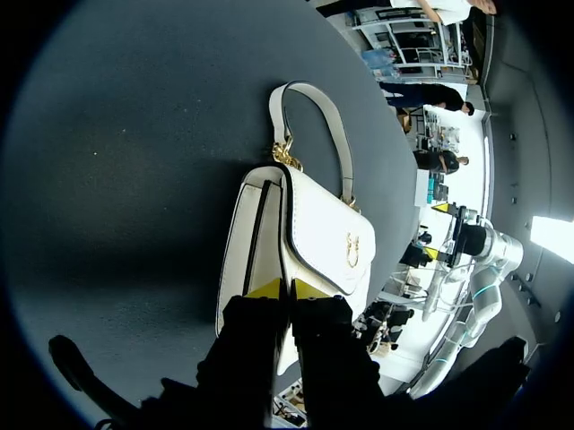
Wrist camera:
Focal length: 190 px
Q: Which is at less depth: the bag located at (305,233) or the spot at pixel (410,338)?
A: The bag located at (305,233), by the look of it.
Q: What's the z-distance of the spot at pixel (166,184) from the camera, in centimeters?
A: Around 10.5 cm.
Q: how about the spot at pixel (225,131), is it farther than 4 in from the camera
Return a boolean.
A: true
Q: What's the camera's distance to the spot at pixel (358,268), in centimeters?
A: Approximately 18.2 cm.
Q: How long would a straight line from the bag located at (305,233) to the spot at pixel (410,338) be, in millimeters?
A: Close to 5706 mm.
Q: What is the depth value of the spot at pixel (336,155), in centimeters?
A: Close to 24.9 cm.
